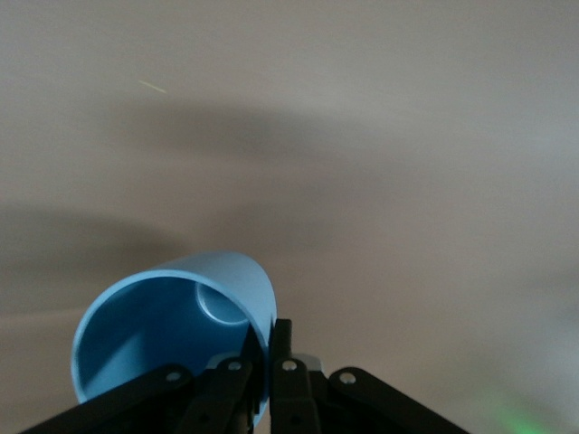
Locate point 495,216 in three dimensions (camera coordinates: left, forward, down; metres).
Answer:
(-0.251, 0.430, -0.005)

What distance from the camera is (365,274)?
36.6cm

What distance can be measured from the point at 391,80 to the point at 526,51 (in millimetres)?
176

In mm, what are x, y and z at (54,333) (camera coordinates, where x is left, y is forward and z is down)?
(173, 253, 82)

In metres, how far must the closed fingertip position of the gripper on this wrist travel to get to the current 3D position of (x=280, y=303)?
0.167

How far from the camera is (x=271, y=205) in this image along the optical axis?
0.968ft

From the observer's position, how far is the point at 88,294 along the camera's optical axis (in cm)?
25.5

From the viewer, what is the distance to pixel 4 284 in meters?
0.230

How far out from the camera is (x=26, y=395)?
0.850ft

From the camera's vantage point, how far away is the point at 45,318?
248 millimetres

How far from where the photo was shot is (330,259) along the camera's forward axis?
1.115ft

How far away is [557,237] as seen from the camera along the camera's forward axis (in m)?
0.513

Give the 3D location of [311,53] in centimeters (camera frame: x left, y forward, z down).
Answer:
(-1.5, 26.8, -12.9)

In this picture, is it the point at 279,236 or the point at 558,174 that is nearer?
the point at 279,236

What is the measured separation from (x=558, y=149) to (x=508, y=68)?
15.5cm

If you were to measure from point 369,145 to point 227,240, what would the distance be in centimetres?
15.2

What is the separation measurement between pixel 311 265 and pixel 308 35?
0.195 meters

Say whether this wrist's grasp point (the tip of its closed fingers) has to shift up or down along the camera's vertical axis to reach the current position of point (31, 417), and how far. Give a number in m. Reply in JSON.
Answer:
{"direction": "down", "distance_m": 0.087}

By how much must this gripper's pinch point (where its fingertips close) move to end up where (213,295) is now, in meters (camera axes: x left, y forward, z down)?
(0.040, 0.059, -0.015)

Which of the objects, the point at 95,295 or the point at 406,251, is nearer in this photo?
the point at 95,295

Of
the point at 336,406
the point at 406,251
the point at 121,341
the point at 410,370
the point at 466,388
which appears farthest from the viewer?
the point at 466,388

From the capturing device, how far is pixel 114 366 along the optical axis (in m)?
0.149

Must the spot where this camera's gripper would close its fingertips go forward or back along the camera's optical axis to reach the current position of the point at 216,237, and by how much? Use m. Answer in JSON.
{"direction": "forward", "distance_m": 0.119}

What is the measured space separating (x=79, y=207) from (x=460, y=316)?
457mm

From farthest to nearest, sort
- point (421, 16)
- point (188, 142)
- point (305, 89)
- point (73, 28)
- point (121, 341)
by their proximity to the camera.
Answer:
1. point (421, 16)
2. point (305, 89)
3. point (188, 142)
4. point (73, 28)
5. point (121, 341)

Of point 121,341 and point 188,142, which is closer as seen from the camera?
point 121,341

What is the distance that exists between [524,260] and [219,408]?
1.755 ft
